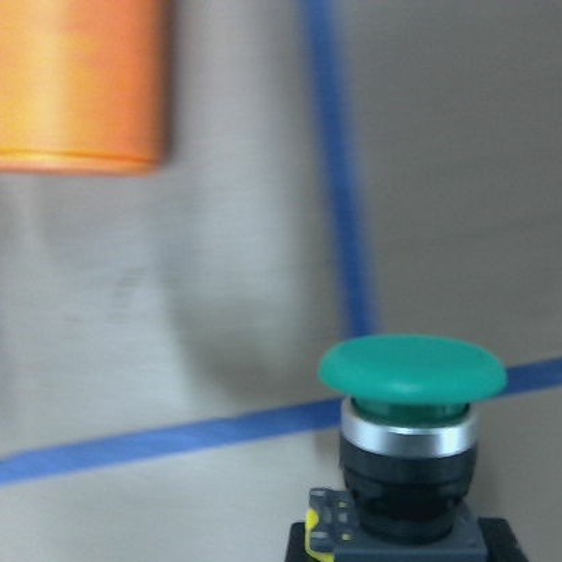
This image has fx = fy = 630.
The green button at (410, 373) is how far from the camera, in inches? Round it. 5 in.
